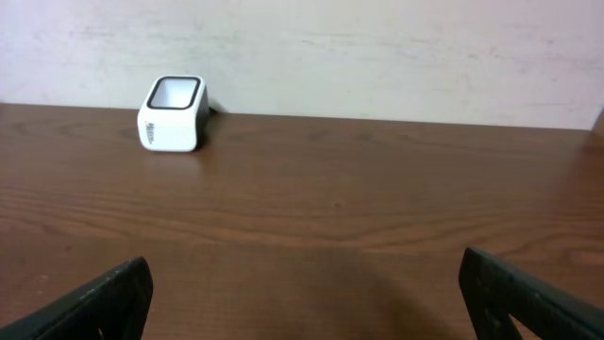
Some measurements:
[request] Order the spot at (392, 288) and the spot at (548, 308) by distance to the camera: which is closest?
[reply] the spot at (548, 308)
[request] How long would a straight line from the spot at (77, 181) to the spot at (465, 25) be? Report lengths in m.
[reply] 0.631m
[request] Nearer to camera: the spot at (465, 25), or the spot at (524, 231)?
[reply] the spot at (524, 231)
